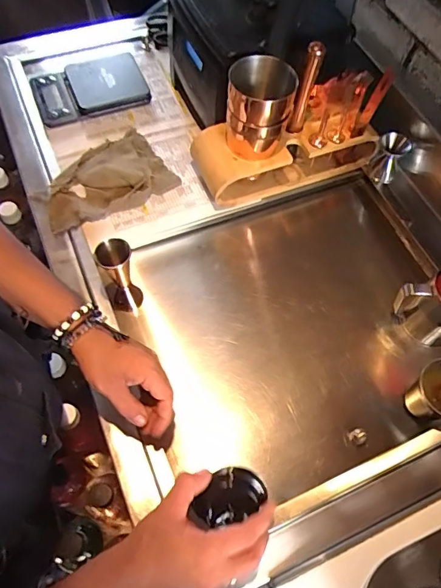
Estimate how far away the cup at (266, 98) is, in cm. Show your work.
Edge pixels: (261, 54), (261, 154)
Actual size ≈ 14.0 cm
Size in the image = 154 - 54 = 100 px
Focal length ≈ 470 px
Distance from the camera = focal length · actual size / size in the image = 470 · 14.0 / 100 = 65.8 cm
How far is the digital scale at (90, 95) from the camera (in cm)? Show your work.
Edge pixels: (35, 101), (142, 74)
Actual size ≈ 19.6 cm
Size in the image = √((142 - 35)² + (101 - 74)²) = 110 px
Distance from the camera = focal length · actual size / size in the image = 470 · 19.6 / 110 = 83.7 cm
